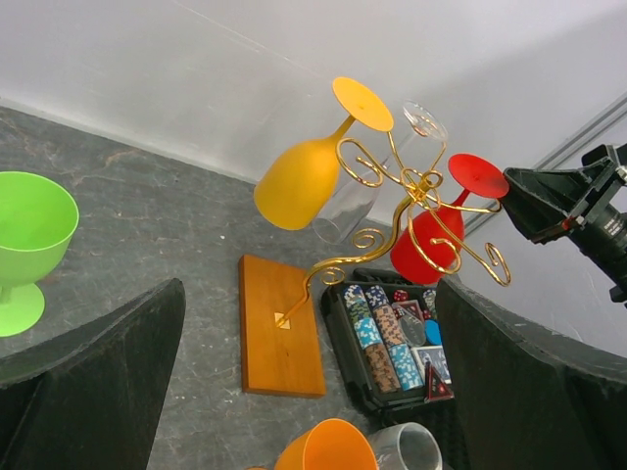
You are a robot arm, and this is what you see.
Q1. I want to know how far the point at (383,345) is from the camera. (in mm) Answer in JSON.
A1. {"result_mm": 672}

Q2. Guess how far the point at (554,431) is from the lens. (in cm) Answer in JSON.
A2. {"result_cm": 8}

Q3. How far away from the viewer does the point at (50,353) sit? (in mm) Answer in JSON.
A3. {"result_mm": 84}

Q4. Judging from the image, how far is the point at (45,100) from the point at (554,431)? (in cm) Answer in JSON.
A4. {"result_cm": 76}

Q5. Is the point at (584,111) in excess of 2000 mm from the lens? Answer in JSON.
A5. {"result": false}

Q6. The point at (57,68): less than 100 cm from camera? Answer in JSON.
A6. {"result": true}

